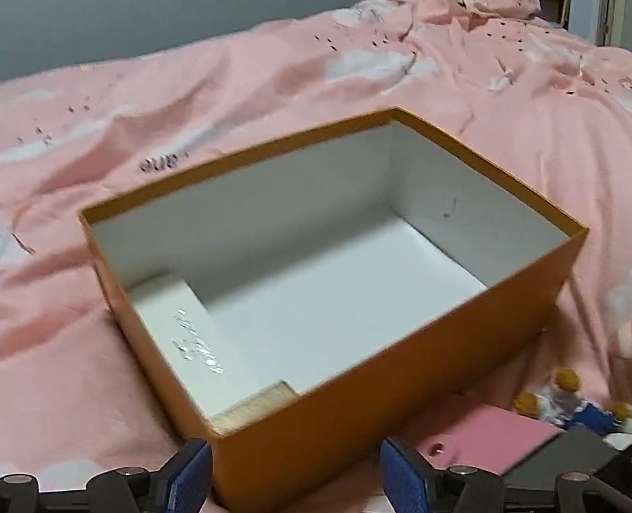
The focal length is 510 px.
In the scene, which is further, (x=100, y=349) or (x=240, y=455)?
(x=100, y=349)

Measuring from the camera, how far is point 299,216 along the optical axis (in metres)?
0.466

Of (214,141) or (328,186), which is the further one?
(214,141)

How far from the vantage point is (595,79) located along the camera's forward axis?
797 mm

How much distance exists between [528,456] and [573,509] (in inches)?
7.13

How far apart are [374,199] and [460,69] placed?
529 millimetres

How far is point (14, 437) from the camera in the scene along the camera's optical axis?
216 millimetres

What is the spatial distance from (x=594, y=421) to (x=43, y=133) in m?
0.871

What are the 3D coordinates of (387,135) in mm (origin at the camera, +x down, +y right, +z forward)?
(-113, 67, 468)

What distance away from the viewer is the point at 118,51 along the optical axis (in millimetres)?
1801

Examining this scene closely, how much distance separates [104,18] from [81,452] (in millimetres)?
1935

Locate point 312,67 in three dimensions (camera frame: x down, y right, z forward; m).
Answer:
(-0.298, -0.004, 0.767)

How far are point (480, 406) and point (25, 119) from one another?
906mm

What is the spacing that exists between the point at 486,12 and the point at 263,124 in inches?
36.72

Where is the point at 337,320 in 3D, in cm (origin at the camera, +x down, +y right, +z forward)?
(5.1, 1.7, 41.0)

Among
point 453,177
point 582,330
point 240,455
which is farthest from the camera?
point 453,177

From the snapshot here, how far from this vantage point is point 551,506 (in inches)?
3.18

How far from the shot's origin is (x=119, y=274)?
0.382 meters

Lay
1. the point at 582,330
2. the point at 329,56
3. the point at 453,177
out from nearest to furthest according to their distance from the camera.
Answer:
1. the point at 582,330
2. the point at 453,177
3. the point at 329,56

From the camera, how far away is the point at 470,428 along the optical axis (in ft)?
0.935

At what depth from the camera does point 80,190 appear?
1.736 feet

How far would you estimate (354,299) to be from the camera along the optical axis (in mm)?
429
